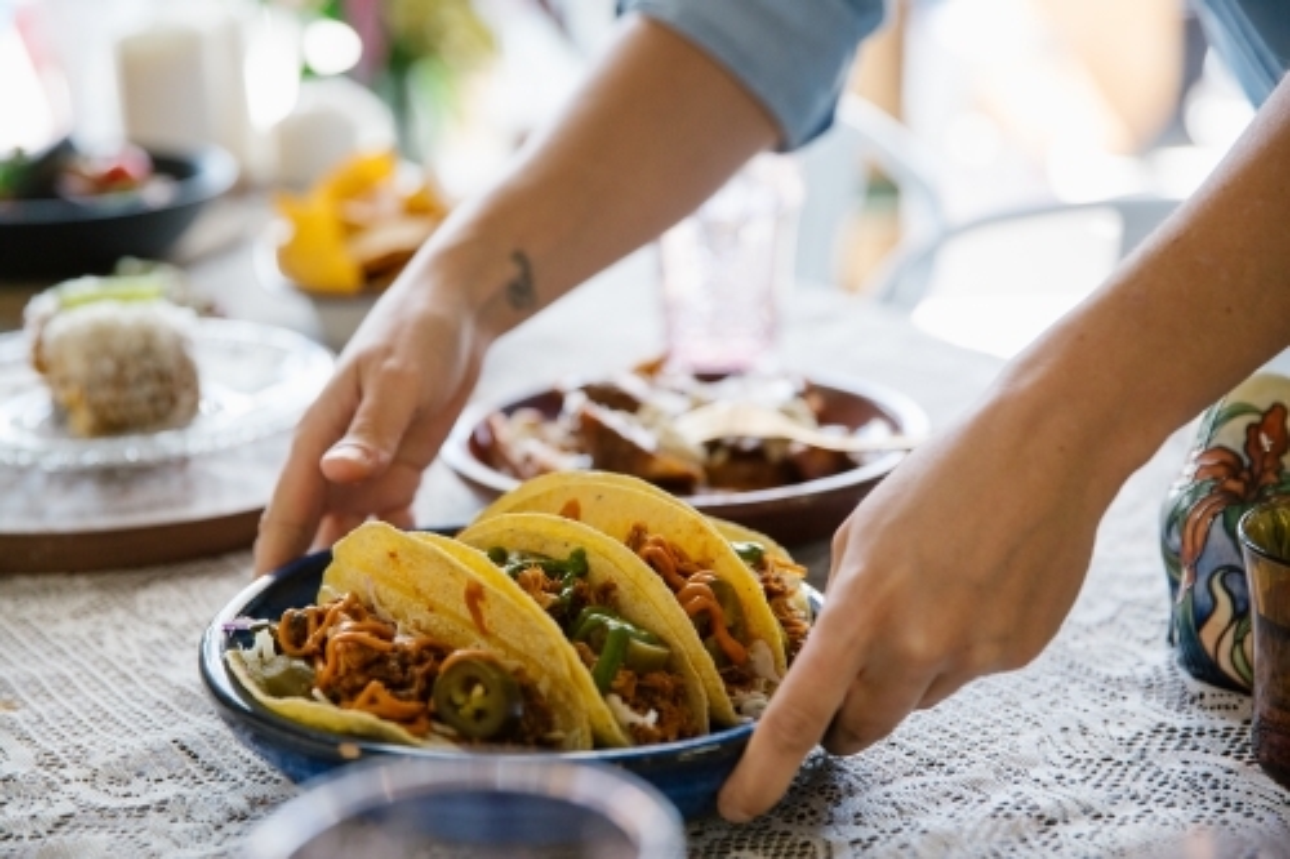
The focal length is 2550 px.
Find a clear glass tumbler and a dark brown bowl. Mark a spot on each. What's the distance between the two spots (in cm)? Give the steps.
Clear glass tumbler: pixel (731, 269), depth: about 145.5 cm
Dark brown bowl: pixel (736, 506), depth: about 107.6 cm
Difference in the image plane: about 12.4 cm
Depth difference = 145.5 - 107.6 = 37.9 cm
Distance = sqrt(difference in the image plane^2 + depth difference^2) = sqrt(12.4^2 + 37.9^2) = 39.9 cm
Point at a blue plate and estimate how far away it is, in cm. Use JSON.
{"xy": [328, 749], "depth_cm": 82.1}
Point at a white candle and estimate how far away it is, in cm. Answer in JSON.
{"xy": [166, 86], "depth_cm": 206.9}
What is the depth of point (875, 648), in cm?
83.1
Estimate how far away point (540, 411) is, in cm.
125.3
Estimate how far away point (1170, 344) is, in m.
0.860
